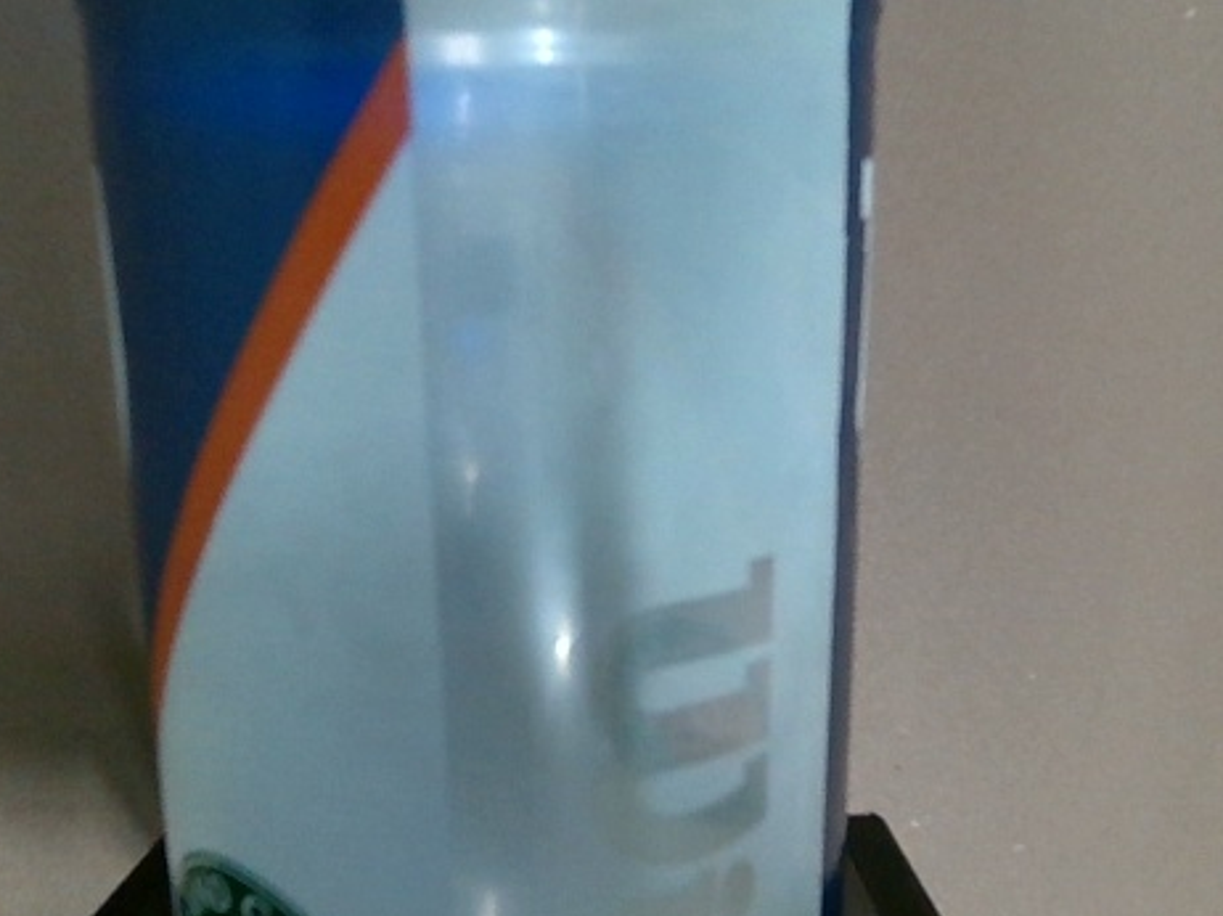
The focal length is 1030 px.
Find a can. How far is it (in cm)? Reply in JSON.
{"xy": [483, 133], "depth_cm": 8.4}
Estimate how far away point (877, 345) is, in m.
0.156
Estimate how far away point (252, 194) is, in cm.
8.4
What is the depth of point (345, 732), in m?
0.092
